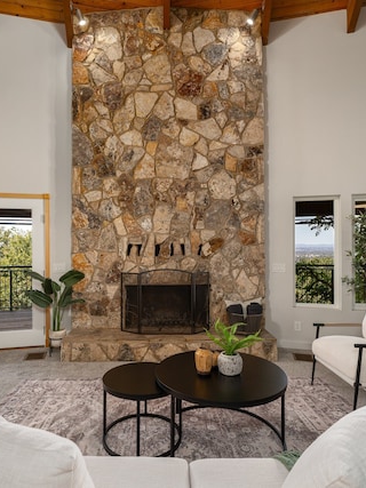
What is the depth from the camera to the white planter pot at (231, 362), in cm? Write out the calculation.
Edges: (217, 364), (243, 364)
Actual span across the line of sight ≈ 18.5 cm
Apparent span = 243 − 217 = 26 px
Focal length ≈ 320 px
Depth = focal length × actual span ÷ apparent span = 320 × 18.5 ÷ 26 = 227.7 cm
